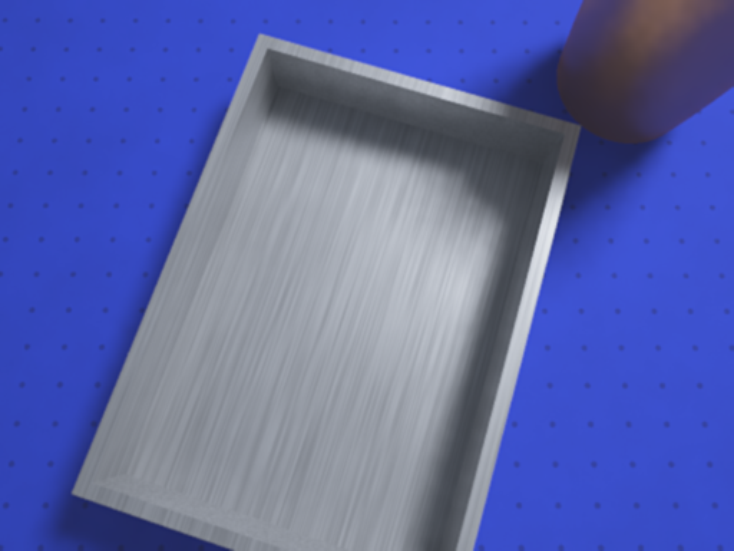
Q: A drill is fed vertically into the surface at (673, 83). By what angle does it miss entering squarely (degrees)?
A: 88
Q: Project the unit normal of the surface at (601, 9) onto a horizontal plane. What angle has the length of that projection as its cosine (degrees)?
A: 2
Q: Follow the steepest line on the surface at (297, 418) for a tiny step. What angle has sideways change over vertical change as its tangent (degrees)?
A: 90
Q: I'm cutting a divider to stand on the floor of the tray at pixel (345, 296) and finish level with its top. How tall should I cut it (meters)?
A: 0.032
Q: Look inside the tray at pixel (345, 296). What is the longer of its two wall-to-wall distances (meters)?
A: 0.196
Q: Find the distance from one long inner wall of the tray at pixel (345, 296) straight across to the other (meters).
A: 0.139
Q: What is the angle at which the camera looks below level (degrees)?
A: 77
